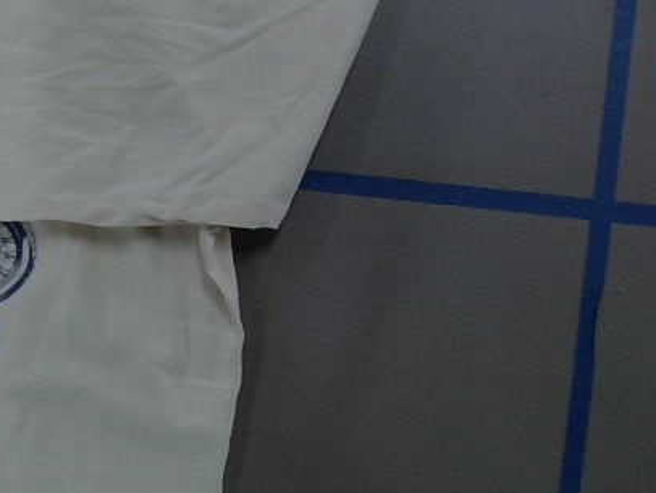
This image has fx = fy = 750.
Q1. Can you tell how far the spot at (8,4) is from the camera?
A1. The camera is 36.0 centimetres from the spot at (8,4).

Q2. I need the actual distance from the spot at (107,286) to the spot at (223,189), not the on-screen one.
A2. About 7.3 centimetres.

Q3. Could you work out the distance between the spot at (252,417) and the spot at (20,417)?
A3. Roughly 11.0 centimetres in a straight line.

